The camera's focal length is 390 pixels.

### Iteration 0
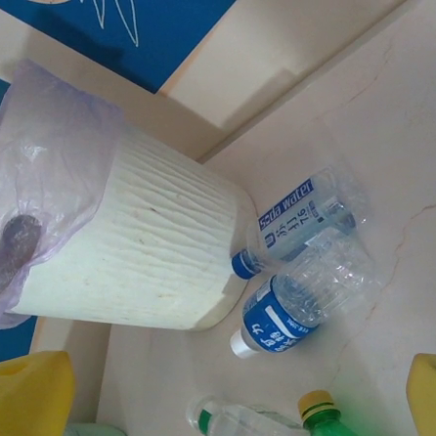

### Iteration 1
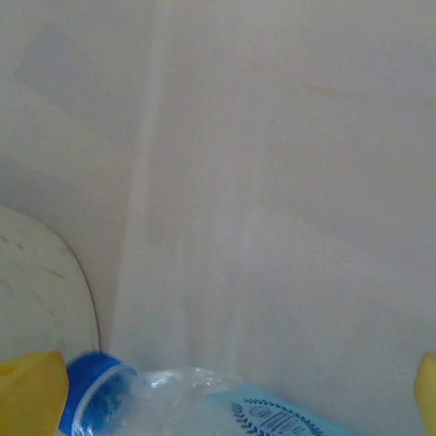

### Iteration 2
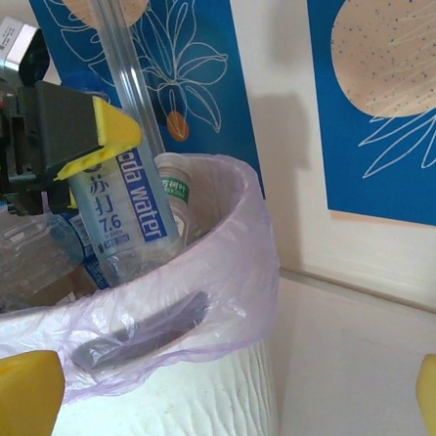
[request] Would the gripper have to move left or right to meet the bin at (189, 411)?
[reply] left
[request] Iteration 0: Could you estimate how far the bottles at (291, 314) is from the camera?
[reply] 0.336 m
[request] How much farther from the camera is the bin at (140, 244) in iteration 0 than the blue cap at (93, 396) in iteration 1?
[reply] 0.239 m
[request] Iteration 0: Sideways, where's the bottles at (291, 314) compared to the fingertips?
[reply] right by 0.046 m
